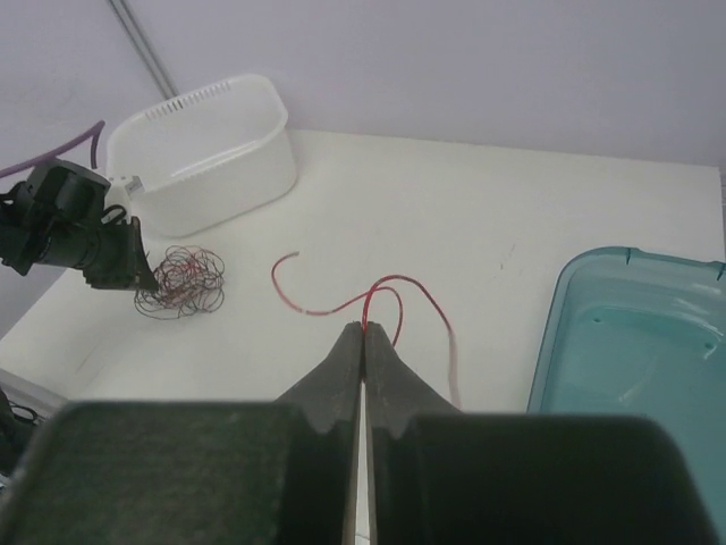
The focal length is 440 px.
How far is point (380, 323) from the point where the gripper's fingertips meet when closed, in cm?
52.6

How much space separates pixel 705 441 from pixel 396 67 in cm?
73.3

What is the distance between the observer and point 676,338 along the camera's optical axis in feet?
1.844

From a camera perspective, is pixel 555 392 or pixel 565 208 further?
pixel 565 208

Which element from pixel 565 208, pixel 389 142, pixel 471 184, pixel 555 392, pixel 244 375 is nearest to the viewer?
pixel 555 392

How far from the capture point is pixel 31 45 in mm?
822

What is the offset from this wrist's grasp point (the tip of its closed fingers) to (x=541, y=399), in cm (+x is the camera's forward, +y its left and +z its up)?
(32.5, -19.4, -11.6)

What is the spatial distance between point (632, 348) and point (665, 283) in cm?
9.3

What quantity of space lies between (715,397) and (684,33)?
488 millimetres

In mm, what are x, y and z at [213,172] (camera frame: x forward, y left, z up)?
(756, 261, 180)

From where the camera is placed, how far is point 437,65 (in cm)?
77.9

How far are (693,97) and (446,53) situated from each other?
0.387m

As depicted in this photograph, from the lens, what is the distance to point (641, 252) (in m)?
0.555

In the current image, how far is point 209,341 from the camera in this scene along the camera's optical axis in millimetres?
714

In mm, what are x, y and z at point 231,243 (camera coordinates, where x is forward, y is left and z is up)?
(841, 255, 63)

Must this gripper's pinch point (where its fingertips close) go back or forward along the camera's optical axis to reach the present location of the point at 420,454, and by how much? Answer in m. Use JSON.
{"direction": "back", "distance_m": 0.117}

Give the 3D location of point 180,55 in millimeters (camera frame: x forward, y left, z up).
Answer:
(997, 422, 507)

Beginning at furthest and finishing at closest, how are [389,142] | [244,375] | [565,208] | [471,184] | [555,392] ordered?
[389,142], [471,184], [565,208], [244,375], [555,392]

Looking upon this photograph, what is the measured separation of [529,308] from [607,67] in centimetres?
39.5

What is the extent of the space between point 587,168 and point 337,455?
34.03 inches

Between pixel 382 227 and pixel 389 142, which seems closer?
pixel 382 227

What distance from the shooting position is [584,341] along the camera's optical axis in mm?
581

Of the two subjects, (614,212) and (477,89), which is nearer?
(614,212)

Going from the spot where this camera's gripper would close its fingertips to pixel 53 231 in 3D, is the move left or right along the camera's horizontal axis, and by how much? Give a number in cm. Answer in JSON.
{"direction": "left", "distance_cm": 35.0}

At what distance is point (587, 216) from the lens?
0.716 meters

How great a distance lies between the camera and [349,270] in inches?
29.31

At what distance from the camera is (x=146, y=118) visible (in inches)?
36.44
